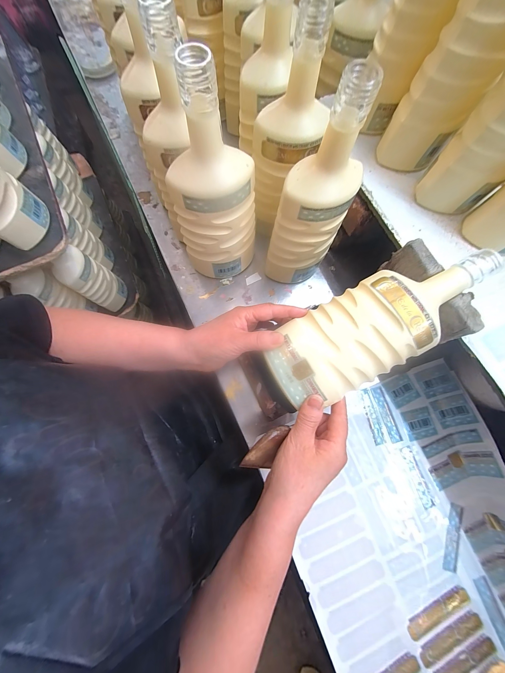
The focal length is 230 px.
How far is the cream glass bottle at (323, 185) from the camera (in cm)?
28.2
